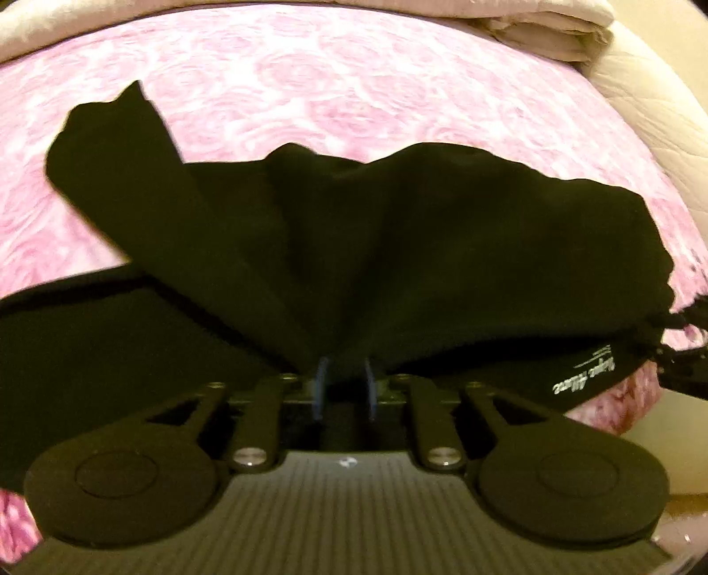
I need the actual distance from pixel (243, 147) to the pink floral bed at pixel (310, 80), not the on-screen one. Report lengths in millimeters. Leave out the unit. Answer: 150
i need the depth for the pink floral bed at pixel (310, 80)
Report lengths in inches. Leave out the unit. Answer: 13.8
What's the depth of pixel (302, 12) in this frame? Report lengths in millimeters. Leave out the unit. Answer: 449
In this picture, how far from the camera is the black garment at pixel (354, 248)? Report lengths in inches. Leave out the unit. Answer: 8.2
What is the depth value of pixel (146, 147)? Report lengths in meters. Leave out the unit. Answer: 0.232
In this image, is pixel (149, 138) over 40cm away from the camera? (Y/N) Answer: N
